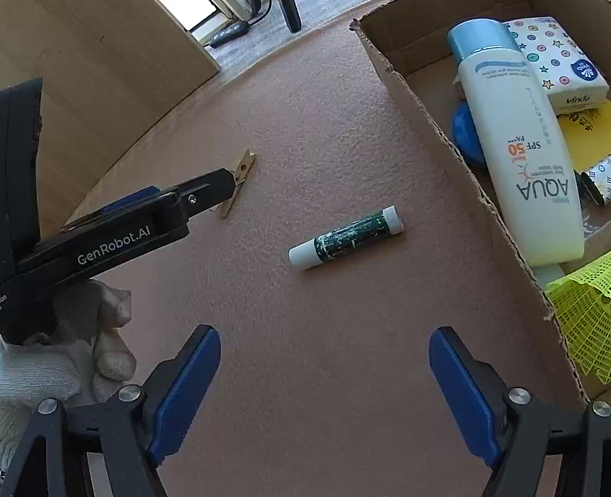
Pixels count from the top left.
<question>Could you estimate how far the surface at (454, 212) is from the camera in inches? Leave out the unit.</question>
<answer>6.5</answer>
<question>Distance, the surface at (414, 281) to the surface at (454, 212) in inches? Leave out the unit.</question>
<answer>1.8</answer>
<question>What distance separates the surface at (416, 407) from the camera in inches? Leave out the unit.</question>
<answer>5.7</answer>
